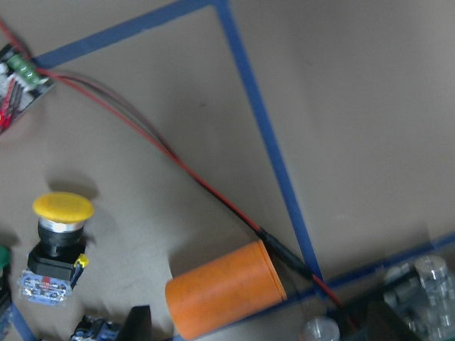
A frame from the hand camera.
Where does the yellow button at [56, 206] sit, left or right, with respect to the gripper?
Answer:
left
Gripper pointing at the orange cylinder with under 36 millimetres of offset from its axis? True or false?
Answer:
true
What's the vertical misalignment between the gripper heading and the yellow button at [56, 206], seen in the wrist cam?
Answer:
up: 34 millimetres
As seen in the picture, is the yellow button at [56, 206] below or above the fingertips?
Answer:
above
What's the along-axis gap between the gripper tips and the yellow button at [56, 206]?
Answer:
81 millimetres
